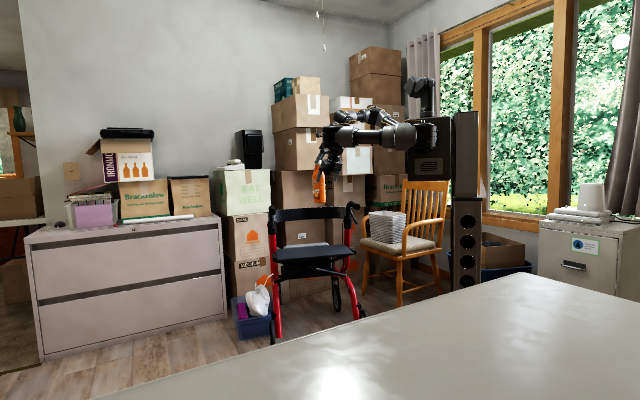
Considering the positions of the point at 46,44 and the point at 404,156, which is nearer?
the point at 46,44

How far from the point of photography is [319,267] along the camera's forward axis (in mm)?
2293

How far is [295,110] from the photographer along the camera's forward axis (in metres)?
2.50

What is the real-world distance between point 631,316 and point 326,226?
2.60 metres

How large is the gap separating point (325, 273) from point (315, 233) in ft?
2.02

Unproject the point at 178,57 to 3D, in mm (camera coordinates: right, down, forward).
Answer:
(-1070, -1077, 2565)

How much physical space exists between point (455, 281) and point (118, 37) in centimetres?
266.2

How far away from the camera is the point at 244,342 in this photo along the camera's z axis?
208.8cm

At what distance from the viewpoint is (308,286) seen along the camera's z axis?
9.183ft

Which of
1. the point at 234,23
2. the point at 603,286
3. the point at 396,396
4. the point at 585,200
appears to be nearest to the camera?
the point at 396,396

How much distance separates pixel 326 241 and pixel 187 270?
117.8 cm

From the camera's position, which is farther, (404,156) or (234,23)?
(404,156)

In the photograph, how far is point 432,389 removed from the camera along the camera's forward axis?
0.27 metres

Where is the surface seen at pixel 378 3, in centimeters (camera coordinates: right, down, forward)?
(50.9, -171.0, 295.2)

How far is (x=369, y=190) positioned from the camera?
3.08 meters

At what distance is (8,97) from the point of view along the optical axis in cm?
440.1

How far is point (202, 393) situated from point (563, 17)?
2.68 m

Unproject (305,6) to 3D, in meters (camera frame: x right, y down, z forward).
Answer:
(-0.126, -1.686, 2.957)

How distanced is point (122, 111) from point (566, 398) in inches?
110.42

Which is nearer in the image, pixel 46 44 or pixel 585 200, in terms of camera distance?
pixel 585 200

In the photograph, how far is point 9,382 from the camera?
1775 millimetres

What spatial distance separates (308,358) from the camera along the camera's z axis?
0.31 meters

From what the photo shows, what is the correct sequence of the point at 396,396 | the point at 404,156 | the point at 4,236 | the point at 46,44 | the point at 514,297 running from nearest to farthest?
the point at 396,396, the point at 514,297, the point at 46,44, the point at 404,156, the point at 4,236
